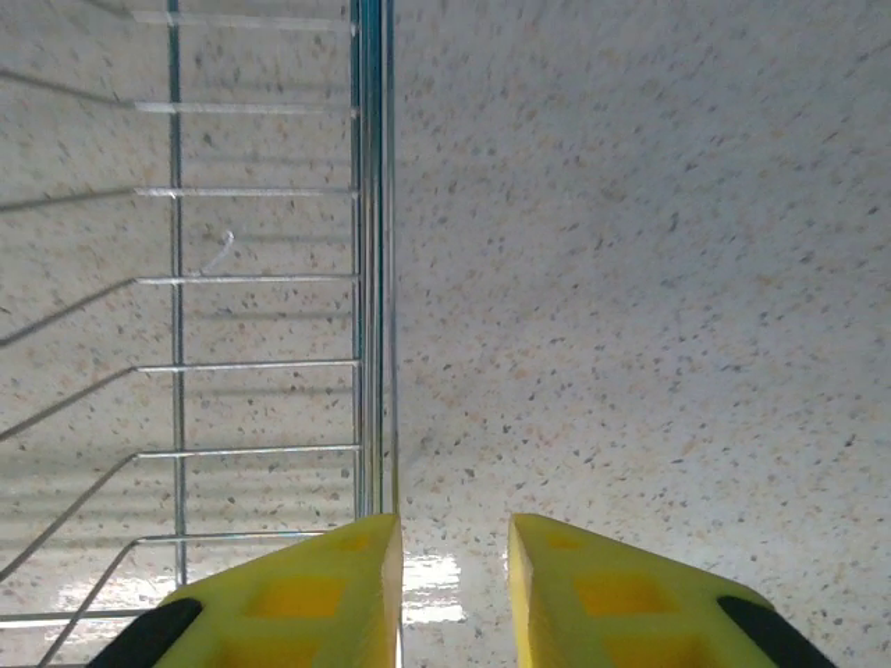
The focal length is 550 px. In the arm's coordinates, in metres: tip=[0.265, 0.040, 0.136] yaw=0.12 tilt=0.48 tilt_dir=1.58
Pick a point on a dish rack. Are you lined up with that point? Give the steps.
Dish rack: pixel (359, 24)
Spot straight below the gripper: (436, 432)
Error right in the image ≈ -0.029 m
Error up in the image ≈ 0.161 m
Image right, in the arm's axes = (cos(yaw), sin(yaw)) = (cos(0.12), sin(0.12)) = (0.993, 0.120)
Image up, in the arm's axes = (-sin(yaw), cos(yaw)) = (-0.120, 0.993)
Move = error right · image right + error up · image up = -0.029 · (0.993, 0.120) + 0.161 · (-0.120, 0.993) = (-0.048, 0.156) m
Target = tip + move = (0.265, 0.040) + (-0.048, 0.156) = (0.217, 0.196) m
Distance to move = √((-0.048)² + 0.156²) = 0.163 m
Lined up (within 0.02 m)? 0.163 ≥ 0.02, so no
